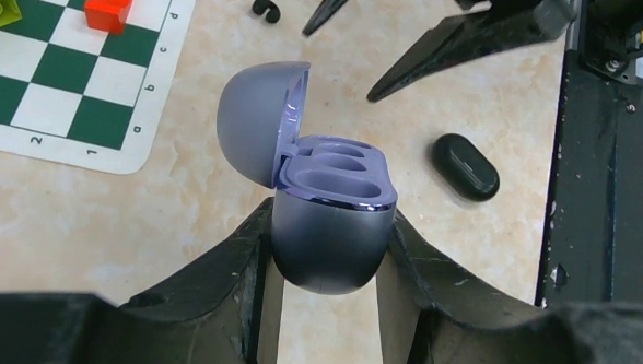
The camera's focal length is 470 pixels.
<question>how far between the spot at pixel (326,212) and the spot at pixel (600,256)
Use centimetres.</question>
<answer>41.5</answer>
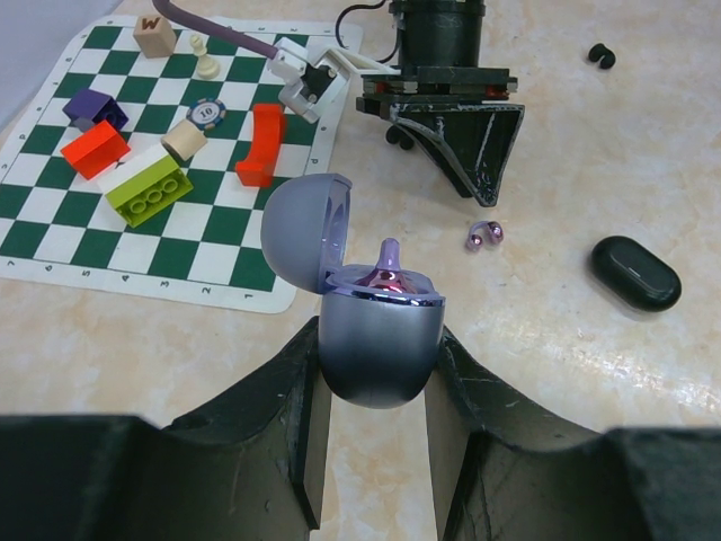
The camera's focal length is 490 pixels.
<question>how far between the spot at pixel (206,292) and the spot at pixel (290,307)
Use centimetres.</question>
<answer>7.2</answer>
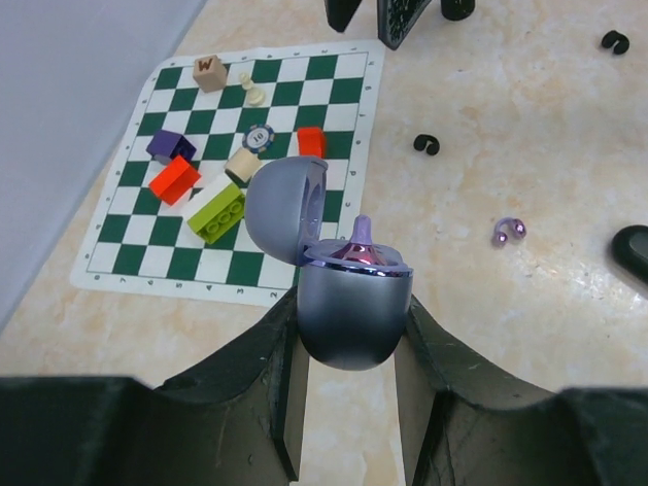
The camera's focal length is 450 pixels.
<question>how far between the spot at pixel (637,360) and the spot at pixel (343,107)
Use centimetres.</question>
<answer>37.4</answer>
